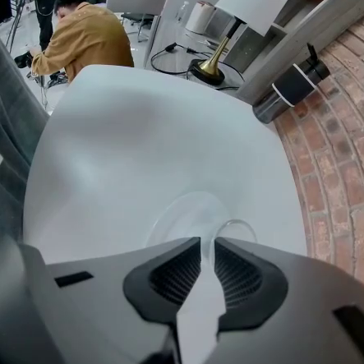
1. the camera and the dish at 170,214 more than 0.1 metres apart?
Yes.
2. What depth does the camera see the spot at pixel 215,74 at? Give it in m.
0.317 metres.
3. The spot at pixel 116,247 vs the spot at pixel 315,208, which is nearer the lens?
The spot at pixel 116,247.
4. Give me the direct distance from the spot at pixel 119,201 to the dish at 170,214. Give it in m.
0.068 metres.
